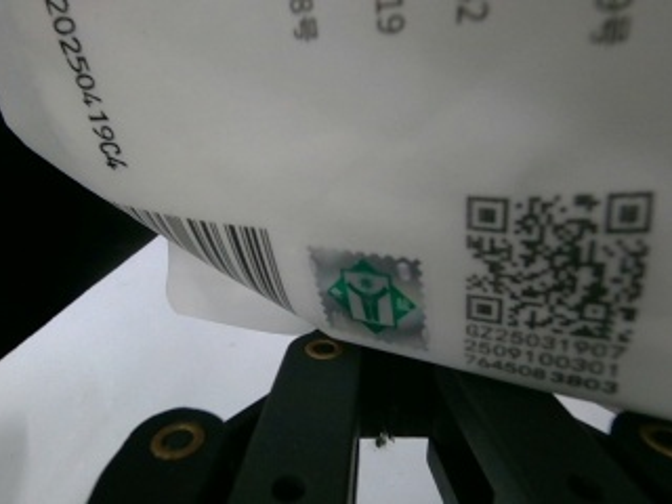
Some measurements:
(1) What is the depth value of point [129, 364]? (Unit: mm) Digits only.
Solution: 285
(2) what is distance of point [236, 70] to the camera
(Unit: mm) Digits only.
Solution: 61
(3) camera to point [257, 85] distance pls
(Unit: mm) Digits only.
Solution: 61
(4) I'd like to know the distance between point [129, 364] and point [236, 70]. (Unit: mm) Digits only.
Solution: 269
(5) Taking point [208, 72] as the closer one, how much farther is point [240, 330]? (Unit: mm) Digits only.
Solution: 200
